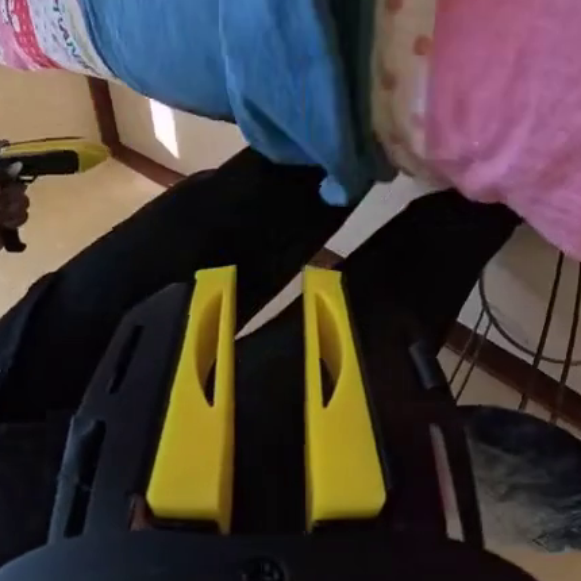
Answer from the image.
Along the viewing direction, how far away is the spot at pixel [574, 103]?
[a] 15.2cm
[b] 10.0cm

b

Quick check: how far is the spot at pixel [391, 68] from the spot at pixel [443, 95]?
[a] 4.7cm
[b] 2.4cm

b

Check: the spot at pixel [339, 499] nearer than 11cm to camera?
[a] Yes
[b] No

a

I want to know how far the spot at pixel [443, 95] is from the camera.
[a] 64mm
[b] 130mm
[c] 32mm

b

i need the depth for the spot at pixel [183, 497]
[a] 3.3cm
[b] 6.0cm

b

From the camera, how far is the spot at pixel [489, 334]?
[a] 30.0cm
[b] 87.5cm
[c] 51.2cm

b

